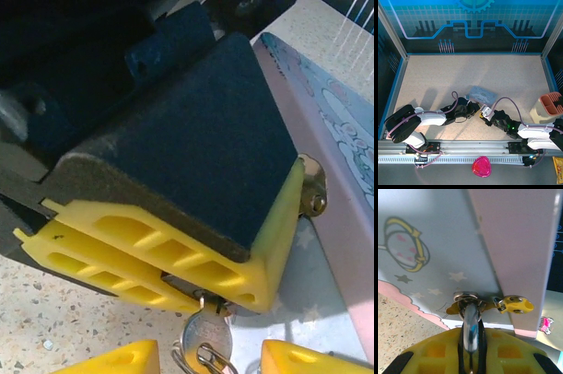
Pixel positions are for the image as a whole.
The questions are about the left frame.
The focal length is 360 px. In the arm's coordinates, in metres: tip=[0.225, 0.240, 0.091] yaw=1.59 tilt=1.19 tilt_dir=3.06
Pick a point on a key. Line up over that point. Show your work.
Key: at (204, 342)
Spot straight below the gripper: (200, 370)
Error right in the image ~ 0.000 m
Error up in the image ~ 0.006 m
Image right, in the arm's axes = (cos(yaw), sin(yaw)) = (cos(1.59), sin(1.59)) = (-0.019, 1.000)
Image up, in the arm's axes = (-sin(yaw), cos(yaw)) = (-1.000, -0.019)
Move = error right * image right + error up * image up = 0.000 * (-0.019, 1.000) + 0.006 * (-1.000, -0.019) = (-0.006, 0.000) m
Target = tip + move = (0.225, 0.240) + (-0.006, 0.000) = (0.219, 0.240) m
Length of the move = sqrt((-0.006)**2 + 0.000**2) = 0.006 m
Lined up before moving (within 0.02 m)? 0.006 < 0.02, so yes
